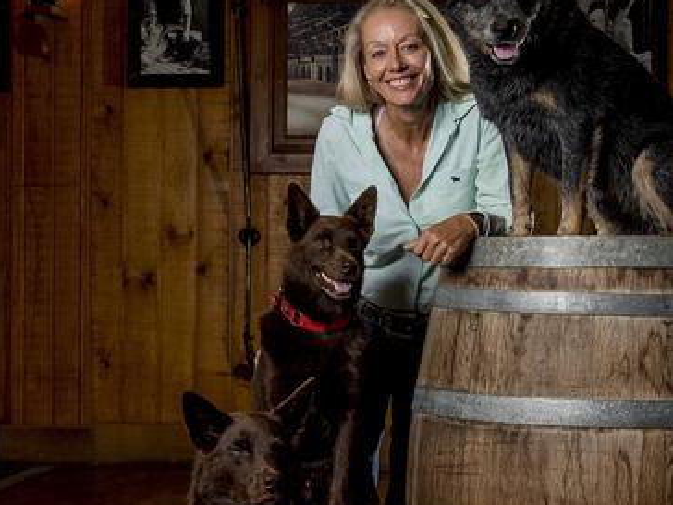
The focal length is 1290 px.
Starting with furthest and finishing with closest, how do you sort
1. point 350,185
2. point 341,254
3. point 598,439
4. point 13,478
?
point 13,478 > point 350,185 > point 341,254 > point 598,439

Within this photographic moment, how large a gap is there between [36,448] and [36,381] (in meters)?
0.30

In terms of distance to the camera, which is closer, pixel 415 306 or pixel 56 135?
pixel 415 306

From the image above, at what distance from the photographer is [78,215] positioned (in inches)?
229

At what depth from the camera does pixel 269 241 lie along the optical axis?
5.72 meters

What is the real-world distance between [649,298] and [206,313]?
13.0 feet

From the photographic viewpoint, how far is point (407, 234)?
276 cm

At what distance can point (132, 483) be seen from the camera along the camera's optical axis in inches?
208

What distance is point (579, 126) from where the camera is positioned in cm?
209

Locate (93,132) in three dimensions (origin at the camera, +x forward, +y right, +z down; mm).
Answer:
(5774, -1082, -535)

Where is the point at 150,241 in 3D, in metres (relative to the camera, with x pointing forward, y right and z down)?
(5.78, -0.83, -0.05)

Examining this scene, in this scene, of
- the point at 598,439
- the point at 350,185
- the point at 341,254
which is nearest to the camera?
the point at 598,439

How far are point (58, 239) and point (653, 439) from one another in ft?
14.0

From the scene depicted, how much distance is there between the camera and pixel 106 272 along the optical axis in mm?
5792

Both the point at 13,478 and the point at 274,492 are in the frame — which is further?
the point at 13,478

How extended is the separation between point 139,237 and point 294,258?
344 cm

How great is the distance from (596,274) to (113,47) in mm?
4130

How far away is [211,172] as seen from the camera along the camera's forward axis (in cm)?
574

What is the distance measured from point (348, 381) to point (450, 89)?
2.34 feet

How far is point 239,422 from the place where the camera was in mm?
2239

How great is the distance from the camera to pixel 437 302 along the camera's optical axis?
2273 mm

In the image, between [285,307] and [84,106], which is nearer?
[285,307]

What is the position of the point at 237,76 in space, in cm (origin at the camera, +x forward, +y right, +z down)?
(568, -44, -77)
